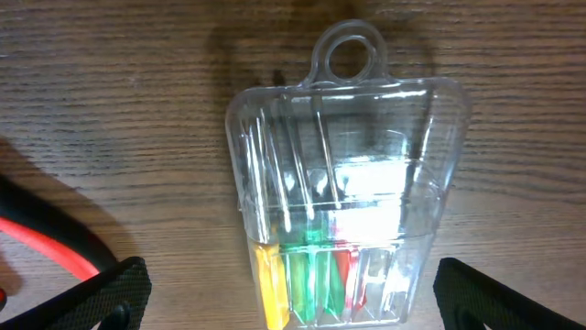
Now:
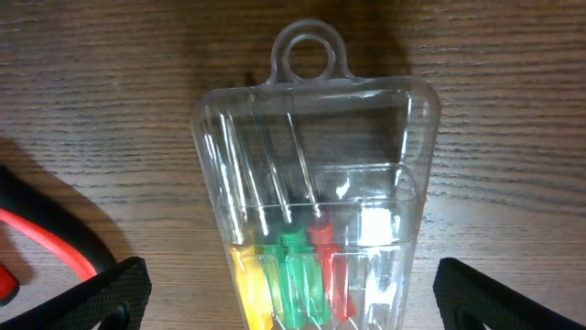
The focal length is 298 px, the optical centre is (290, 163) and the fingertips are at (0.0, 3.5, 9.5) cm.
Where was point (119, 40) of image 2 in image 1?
[139, 34]
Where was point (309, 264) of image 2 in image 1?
[329, 260]
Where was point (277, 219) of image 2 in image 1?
[301, 217]
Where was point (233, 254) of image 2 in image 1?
[259, 252]
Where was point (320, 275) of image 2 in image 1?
[340, 269]
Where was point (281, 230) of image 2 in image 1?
[304, 228]
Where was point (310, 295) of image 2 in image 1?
[330, 288]
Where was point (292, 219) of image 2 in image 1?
[315, 217]
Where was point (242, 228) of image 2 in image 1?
[269, 227]
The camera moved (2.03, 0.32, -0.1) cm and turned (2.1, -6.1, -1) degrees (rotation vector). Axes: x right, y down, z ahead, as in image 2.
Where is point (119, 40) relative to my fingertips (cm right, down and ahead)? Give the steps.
Same point in image 1: (139, 34)
Lens distortion: small
Without the rotation = (139, 34) rotated by (-2.1, 6.1, 1) degrees = (181, 50)
Disparity in x = 181 - 119 = 62 px
Pixels from centre = 181 - 290 = -109 px
Depth = (focal length * move right - pixels from centre * move ahead) / disparity = (298 * 2.03 - (-109) * (-0.1)) / 62 = (604.94 - 10.9) / 62 = 594.04 / 62 = 9.6 cm
Right of the camera = (x - centre x) * depth / focal length = (119 - 290) * 9.6 / 298 = -5.5 cm
Down from the camera = (y - centre y) * depth / focal length = (40 - 163) * 9.6 / 298 = -4.0 cm
From the fingertips = (right, down, depth) - fingertips = (-5.5, -4.0, 9.6) - (0.0, 3.5, 9.5) = (-5.5, -7.5, 0.1) cm
Between the fingers? no
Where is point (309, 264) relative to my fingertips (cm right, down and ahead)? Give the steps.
Same point in image 1: (329, 260)
Lens distortion: small
Without the rotation = (329, 260) rotated by (-2.1, 6.1, 1) degrees = (361, 275)
Disparity in x = 361 - 309 = 52 px
Pixels from centre = 361 - 290 = 71 px
Depth = (focal length * move right - pixels from centre * move ahead) / disparity = (298 * 2.03 - 71 * (-0.1)) / 52 = (604.94 - (-7.1)) / 52 = 612.04 / 52 = 11.8 cm
Right of the camera = (x - centre x) * depth / focal length = (309 - 290) * 11.8 / 298 = 0.8 cm
Down from the camera = (y - centre y) * depth / focal length = (264 - 163) * 11.8 / 298 = 4.0 cm
From the fingertips = (right, down, depth) - fingertips = (0.8, 4.0, 11.8) - (0.0, 3.5, 9.5) = (0.8, 0.5, 2.3) cm
Between the fingers? no
